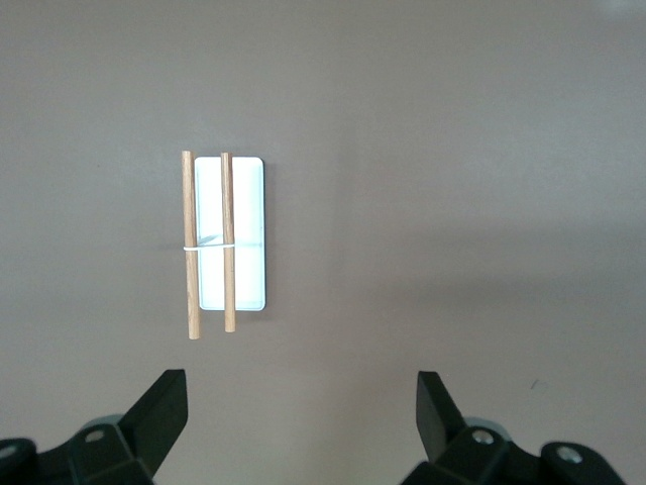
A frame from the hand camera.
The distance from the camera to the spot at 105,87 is 59.0 cm.
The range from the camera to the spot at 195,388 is 64.5 cm.
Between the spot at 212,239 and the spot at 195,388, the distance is 25.4 cm.
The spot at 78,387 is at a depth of 64.8 cm.
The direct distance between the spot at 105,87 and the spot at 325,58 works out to 33.7 cm.
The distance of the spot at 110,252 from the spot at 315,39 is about 45.7 cm.
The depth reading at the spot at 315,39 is 57.8 cm.
